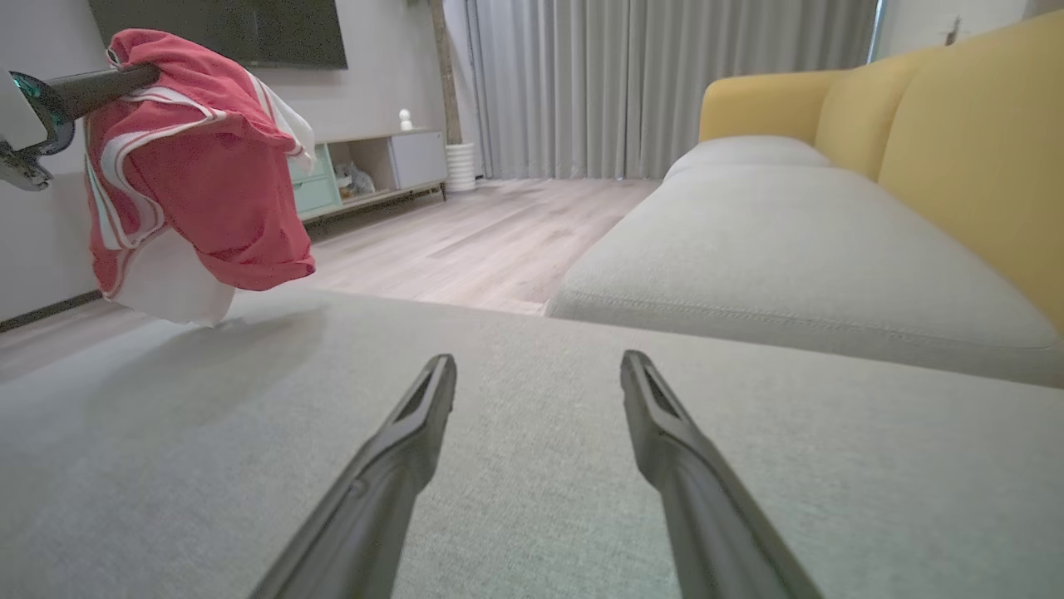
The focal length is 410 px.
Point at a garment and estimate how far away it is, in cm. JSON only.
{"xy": [199, 175], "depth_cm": 30.0}
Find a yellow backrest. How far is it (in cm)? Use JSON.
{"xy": [980, 141], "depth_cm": 63.8}
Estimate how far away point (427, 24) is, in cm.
302.3
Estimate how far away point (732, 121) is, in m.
2.287
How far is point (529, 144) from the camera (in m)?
3.623
